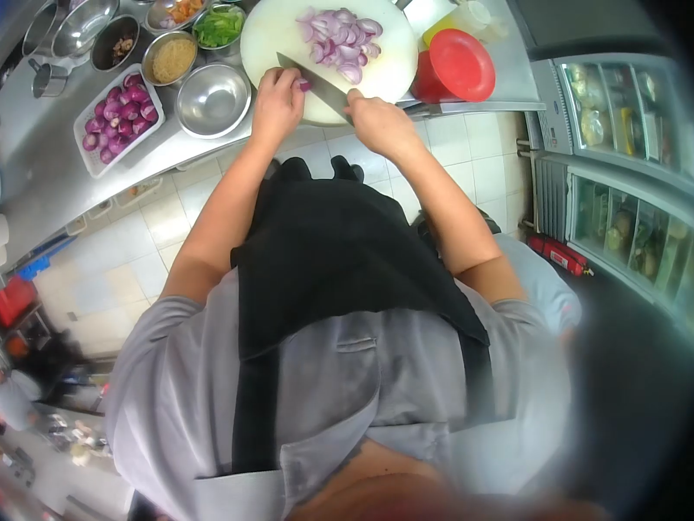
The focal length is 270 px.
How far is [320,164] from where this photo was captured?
1316 mm

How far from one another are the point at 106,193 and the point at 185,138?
319mm

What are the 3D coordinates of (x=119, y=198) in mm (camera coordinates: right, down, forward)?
(-1163, -314, 969)

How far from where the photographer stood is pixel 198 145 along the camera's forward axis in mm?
518

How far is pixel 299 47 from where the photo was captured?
39.0cm

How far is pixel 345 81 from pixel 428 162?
0.818 feet

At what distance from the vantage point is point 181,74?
0.380m

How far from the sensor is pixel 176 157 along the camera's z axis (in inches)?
20.65

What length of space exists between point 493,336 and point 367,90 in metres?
0.467

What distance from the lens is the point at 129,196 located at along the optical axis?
39.37 inches

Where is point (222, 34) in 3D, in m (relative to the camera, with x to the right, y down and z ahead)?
(-0.239, -0.469, 0.355)

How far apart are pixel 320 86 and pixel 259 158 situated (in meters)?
0.174

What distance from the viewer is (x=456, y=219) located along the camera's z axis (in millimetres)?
356

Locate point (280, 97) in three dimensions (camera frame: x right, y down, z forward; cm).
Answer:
(-10.0, -26.2, 35.9)

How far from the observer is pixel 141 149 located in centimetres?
49.3

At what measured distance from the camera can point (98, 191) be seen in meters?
0.507

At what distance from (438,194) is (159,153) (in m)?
0.646
